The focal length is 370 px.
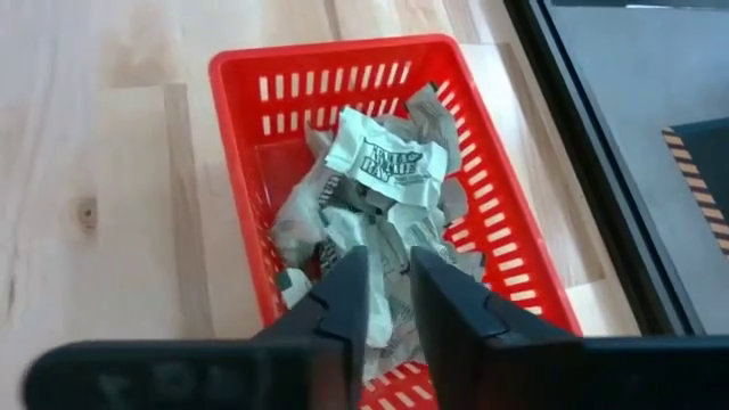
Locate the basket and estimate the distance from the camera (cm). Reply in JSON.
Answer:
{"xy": [234, 136], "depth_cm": 13.8}

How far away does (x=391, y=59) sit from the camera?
17.4 centimetres

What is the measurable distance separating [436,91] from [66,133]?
18.1 centimetres

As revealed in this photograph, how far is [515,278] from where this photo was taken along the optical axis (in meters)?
0.16

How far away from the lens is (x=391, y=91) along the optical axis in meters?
0.19

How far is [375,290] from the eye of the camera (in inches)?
6.02

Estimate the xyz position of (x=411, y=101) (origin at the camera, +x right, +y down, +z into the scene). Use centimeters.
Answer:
(2.6, -5.3, 19.2)

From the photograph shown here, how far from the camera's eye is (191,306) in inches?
6.51

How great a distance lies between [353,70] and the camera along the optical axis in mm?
175

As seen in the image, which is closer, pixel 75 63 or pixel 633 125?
pixel 75 63

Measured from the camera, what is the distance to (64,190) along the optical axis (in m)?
0.17

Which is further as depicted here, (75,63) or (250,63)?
(75,63)

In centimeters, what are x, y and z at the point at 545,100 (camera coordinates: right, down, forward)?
(12.7, -7.2, 25.5)

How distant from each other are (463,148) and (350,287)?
4.81 inches

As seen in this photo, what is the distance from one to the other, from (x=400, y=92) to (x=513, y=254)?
0.10m

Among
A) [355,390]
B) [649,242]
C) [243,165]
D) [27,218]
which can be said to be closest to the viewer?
[355,390]

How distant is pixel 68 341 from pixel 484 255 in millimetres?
184

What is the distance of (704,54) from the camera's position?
5.686ft
